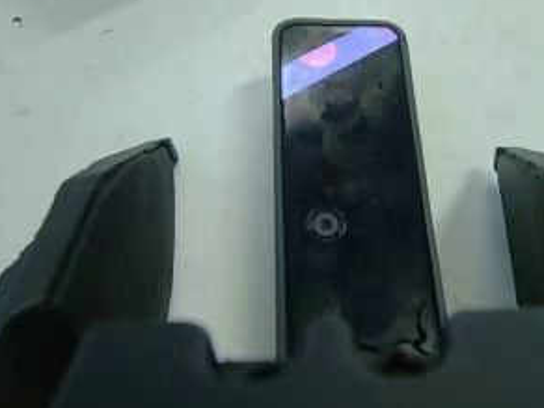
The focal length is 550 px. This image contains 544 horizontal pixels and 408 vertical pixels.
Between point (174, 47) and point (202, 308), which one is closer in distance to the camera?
point (202, 308)

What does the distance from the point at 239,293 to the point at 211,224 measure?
15 millimetres

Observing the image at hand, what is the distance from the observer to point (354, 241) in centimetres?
9.7

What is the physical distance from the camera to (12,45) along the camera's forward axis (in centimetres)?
12.8

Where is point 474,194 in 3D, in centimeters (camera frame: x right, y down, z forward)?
(4.3, -0.2, 11.3)

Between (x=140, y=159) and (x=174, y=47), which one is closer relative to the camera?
(x=140, y=159)

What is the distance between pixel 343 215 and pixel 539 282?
0.118 feet

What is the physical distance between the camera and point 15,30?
0.427 ft

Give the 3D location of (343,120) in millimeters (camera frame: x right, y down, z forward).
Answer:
(14, -16, 107)

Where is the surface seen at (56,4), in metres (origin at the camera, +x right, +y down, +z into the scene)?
(-0.049, -0.046, 0.133)

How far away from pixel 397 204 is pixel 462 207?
0.82 inches

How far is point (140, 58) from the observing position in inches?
5.00

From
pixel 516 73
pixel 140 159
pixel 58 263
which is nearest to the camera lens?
pixel 58 263

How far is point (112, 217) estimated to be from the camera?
0.090m

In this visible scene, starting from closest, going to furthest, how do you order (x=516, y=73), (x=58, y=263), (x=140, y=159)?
(x=58, y=263), (x=140, y=159), (x=516, y=73)

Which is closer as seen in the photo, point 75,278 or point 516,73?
point 75,278

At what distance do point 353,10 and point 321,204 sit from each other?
2.28 inches

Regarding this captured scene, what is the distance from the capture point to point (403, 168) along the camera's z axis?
103 mm

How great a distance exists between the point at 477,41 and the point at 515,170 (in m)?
0.043

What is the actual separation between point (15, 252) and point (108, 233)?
3.1 centimetres

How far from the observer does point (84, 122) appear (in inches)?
4.75

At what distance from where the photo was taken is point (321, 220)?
0.326 feet

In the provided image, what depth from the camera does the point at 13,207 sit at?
0.113 meters
